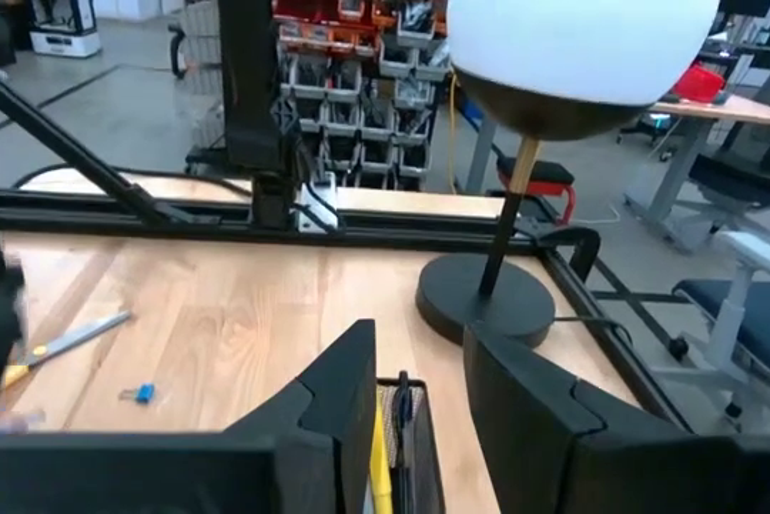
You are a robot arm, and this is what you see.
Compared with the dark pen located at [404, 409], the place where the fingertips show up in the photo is higher.
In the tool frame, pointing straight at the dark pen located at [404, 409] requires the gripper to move down.
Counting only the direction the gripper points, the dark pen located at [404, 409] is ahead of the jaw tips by 13 centimetres.
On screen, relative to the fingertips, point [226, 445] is lower.
